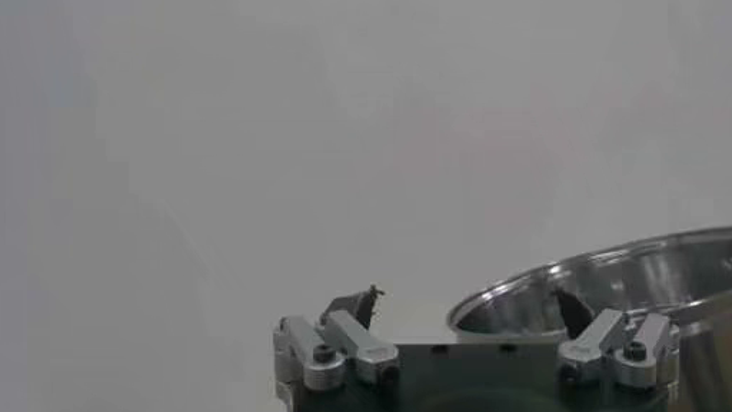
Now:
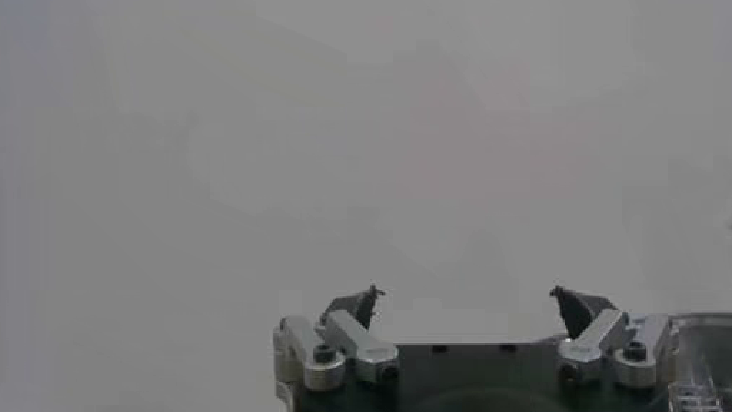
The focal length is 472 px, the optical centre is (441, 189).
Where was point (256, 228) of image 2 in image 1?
[230, 179]
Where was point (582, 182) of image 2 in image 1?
[559, 120]
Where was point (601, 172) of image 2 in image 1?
[577, 110]
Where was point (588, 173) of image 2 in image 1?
[564, 112]
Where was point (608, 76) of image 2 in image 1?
[581, 12]
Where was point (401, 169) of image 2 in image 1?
[375, 113]
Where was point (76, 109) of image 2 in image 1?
[25, 61]
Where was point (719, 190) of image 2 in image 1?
[694, 124]
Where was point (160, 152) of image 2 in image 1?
[122, 104]
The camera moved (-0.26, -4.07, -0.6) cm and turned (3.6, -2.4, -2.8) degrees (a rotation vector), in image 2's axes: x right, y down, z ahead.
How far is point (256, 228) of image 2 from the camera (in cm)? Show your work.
Match in image 1: (230, 179)
Lens distortion: small
Corrected for the turn = (230, 179) rotated by (-3.6, 2.4, 2.8) degrees = (253, 199)
Disparity in y = 199 − 228 = -29 px
Pixels from centre = 199 − 189 = 10 px
Depth = (focal length × move down − pixels from centre × move ahead) / disparity = (472 × (-4.07) − 10 × (-0.6)) / (-29) = (-1921.04 − (-6)) / (-29) = -1915.04 / (-29) = 66.0 cm
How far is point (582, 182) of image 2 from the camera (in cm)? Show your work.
Match in image 1: (559, 120)
Lens distortion: small
Corrected for the turn = (559, 120) rotated by (-3.6, 2.4, 2.8) degrees = (582, 156)
Disparity in y = 156 − 182 = -26 px
Pixels from centre = 156 − 189 = -33 px
Depth = (focal length × move down − pixels from centre × move ahead) / disparity = (472 × (-4.07) − (-33) × (-0.6)) / (-26) = (-1921.04 − 19.8) / (-26) = -1940.84 / (-26) = 74.6 cm
